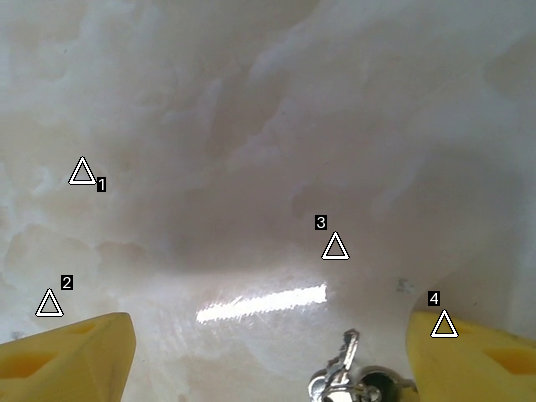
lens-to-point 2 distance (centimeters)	12.8
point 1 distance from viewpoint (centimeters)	10.7
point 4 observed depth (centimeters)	8.1
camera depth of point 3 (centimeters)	9.2
